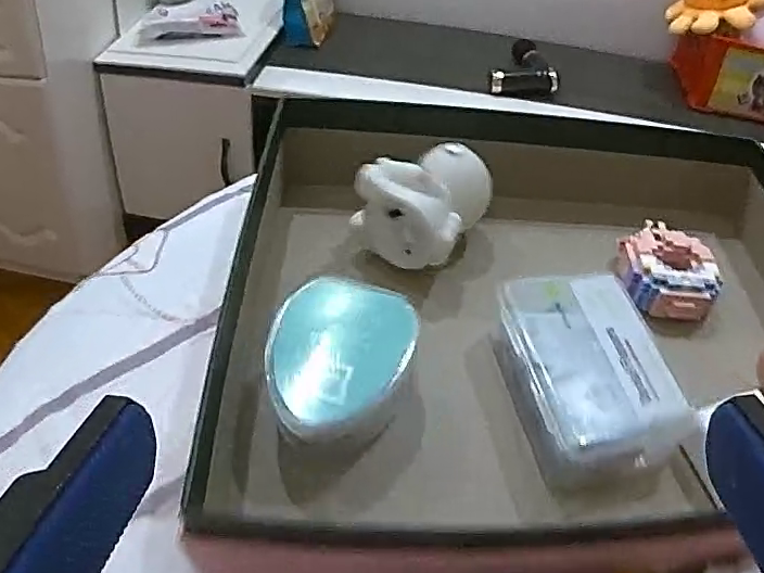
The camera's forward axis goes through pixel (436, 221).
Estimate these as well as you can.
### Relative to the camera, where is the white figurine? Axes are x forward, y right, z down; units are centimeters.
(29.7, -0.2, -0.3)

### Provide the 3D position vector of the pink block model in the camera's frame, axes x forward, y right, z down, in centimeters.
(31.2, 12.0, 3.1)

